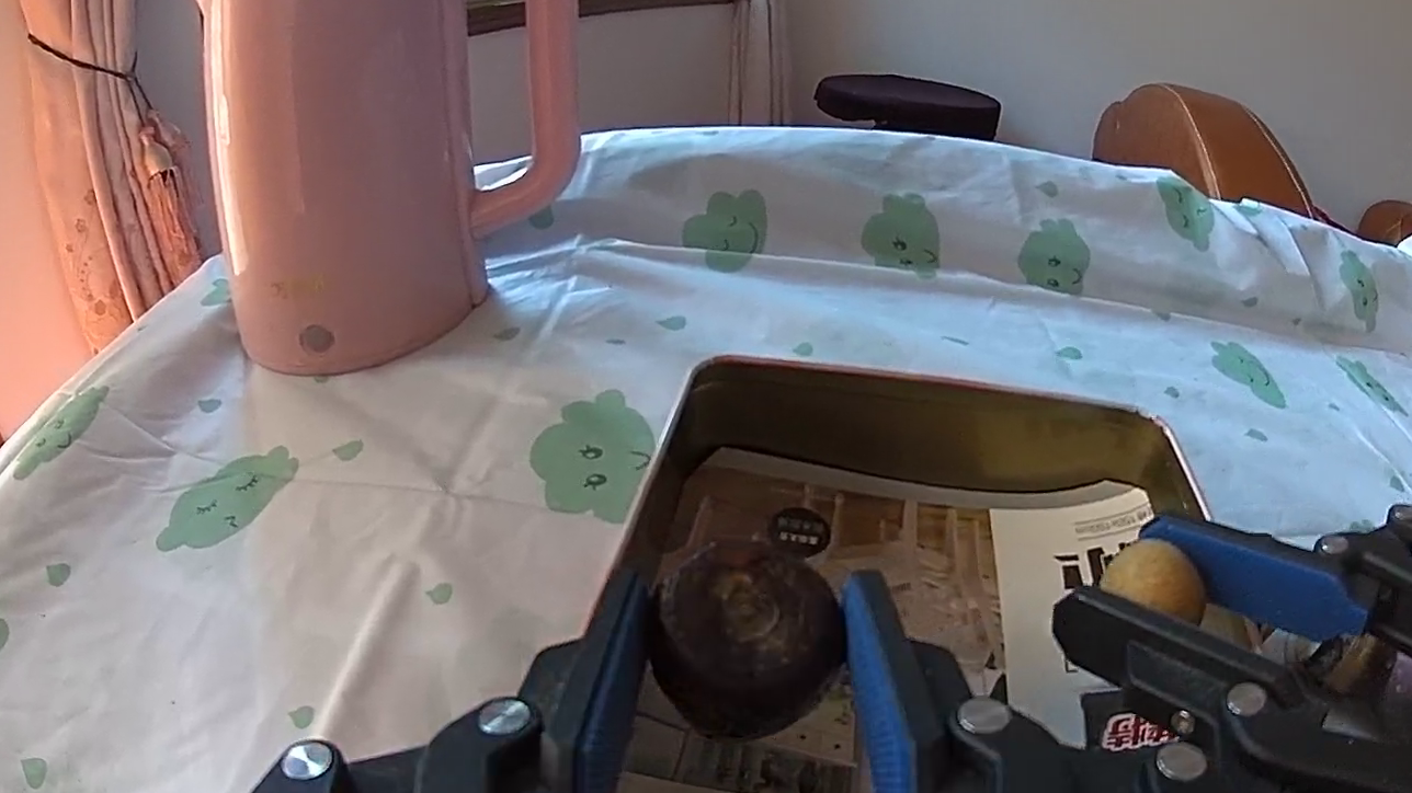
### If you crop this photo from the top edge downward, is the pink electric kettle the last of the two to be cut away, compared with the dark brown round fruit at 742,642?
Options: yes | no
no

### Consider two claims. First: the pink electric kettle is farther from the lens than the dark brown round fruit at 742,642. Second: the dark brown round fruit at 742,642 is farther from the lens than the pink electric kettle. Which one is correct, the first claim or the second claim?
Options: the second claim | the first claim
the first claim

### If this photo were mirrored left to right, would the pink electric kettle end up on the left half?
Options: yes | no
no

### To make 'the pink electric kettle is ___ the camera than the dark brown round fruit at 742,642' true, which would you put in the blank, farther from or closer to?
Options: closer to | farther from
farther from

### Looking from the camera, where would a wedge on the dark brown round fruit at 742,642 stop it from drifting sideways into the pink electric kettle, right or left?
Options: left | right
left

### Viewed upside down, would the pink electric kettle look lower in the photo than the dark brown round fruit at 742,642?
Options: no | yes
yes

